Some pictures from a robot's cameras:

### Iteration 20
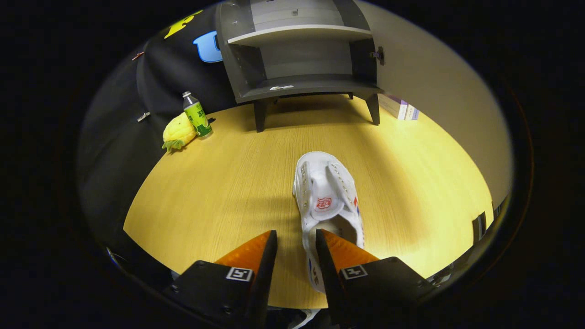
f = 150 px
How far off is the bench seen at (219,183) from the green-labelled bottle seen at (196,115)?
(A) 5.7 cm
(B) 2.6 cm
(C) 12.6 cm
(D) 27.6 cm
D


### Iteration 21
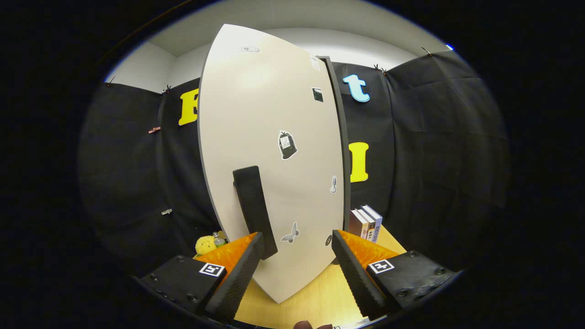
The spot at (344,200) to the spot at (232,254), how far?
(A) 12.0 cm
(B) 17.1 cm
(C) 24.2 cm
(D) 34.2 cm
D

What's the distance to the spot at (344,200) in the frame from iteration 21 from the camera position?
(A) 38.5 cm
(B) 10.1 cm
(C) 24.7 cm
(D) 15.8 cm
A

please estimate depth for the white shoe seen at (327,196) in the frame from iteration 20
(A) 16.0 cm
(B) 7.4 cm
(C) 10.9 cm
A

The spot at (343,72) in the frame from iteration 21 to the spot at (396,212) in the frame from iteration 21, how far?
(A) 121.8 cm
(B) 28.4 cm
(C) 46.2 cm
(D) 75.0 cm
A

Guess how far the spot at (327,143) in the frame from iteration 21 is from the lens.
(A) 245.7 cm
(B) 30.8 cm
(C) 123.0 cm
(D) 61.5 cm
B

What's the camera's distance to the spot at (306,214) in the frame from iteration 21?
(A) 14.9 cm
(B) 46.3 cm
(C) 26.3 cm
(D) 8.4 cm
C

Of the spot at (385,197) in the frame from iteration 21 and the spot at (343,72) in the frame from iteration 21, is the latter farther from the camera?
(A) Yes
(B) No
B

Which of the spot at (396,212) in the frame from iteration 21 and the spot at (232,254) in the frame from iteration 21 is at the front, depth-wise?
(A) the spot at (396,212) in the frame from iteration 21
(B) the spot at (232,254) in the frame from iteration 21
B

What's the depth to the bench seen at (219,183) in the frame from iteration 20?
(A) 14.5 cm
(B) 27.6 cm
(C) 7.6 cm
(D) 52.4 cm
B

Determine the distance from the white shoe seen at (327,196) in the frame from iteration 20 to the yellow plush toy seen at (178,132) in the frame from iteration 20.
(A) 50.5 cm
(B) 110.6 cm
A

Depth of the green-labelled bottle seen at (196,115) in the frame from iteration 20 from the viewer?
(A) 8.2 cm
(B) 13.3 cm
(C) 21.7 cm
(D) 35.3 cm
D

